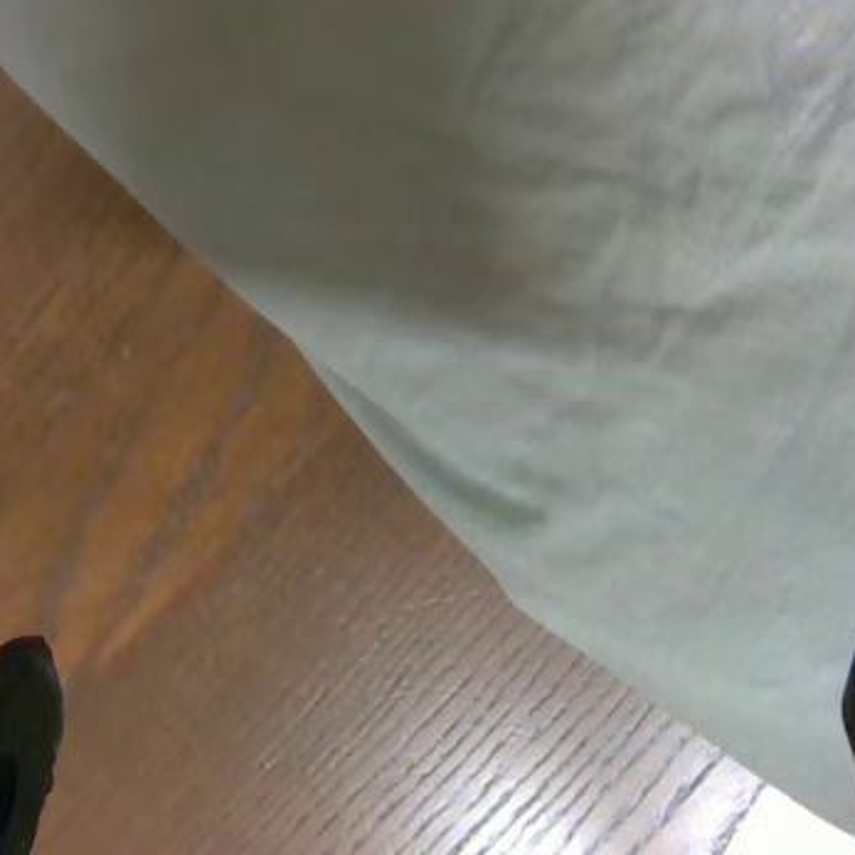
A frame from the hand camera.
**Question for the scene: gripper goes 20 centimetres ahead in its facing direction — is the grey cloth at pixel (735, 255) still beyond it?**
No.

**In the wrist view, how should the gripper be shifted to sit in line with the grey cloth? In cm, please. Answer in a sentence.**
I'd say 6.6 centimetres right and 2.7 centimetres up.

